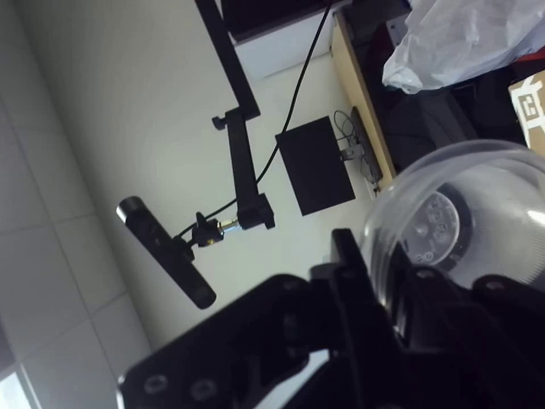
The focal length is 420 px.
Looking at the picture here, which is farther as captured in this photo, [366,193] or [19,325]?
[366,193]

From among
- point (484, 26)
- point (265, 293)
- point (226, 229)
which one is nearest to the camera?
point (265, 293)

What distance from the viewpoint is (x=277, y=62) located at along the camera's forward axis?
270.6cm

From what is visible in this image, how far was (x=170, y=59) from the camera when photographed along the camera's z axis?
301.6cm

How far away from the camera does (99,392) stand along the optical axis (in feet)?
8.989

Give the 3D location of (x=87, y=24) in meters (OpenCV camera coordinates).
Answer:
(-1.341, -1.310, 3.105)

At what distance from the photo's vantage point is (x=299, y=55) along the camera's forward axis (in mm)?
2690

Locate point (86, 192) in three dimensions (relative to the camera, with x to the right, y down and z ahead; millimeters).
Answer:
(-1396, -92, 3205)

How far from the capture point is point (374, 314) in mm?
99

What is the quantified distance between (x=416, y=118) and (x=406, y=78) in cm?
204.7

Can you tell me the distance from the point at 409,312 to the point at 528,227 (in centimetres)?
8.8

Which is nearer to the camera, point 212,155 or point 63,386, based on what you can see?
point 63,386

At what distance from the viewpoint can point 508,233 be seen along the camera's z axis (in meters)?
0.180

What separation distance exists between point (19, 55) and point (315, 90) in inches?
82.92

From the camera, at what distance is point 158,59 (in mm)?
3035

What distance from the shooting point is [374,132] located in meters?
2.359

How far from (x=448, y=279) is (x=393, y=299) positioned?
22mm

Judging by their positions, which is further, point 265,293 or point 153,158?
point 153,158

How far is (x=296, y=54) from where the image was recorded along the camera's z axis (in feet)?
8.734

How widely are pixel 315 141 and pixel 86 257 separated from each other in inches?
70.95

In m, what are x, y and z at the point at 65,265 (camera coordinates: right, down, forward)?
(-1.365, 0.404, 2.829)

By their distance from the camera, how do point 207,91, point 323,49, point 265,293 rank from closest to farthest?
1. point 265,293
2. point 323,49
3. point 207,91

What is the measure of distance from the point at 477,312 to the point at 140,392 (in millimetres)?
77
